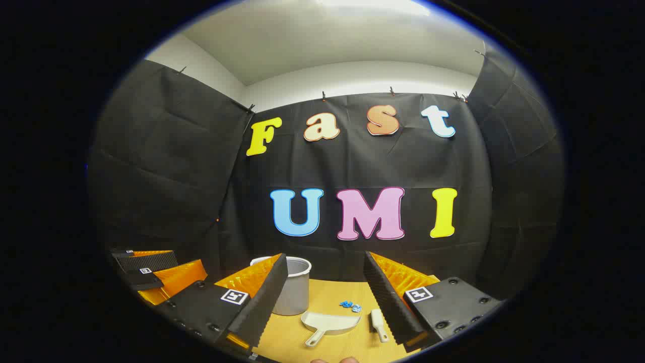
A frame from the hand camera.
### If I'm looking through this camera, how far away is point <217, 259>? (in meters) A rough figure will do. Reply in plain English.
The z-distance from the camera to point <217, 259> is 0.78 m.

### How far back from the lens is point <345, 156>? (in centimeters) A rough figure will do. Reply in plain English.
The range from the camera to point <345, 156> is 91 cm.

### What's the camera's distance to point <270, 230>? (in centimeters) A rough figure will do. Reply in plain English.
From where the picture was taken, point <270, 230> is about 94 cm away.

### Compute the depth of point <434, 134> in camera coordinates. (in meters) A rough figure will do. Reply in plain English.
The distance between the lens and point <434, 134> is 0.79 m.

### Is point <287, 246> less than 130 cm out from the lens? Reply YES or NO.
YES

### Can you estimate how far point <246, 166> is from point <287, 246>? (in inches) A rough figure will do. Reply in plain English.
The 3D distance between point <287, 246> and point <246, 166> comes to 27 in.

